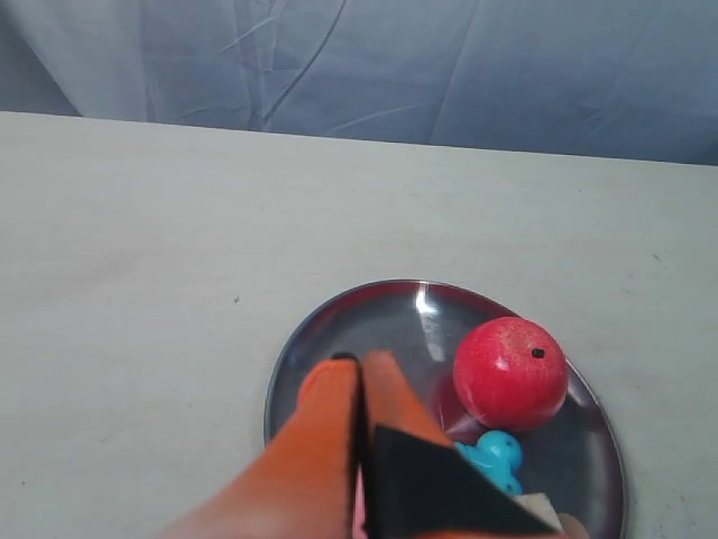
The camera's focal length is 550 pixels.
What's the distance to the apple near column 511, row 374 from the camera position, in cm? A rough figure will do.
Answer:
around 37 cm
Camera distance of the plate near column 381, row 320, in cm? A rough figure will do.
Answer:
around 45 cm
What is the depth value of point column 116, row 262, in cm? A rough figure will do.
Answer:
around 44 cm
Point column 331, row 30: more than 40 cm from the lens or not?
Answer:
yes
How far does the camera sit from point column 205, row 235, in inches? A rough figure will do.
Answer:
around 19 in
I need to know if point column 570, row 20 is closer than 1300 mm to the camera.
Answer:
yes
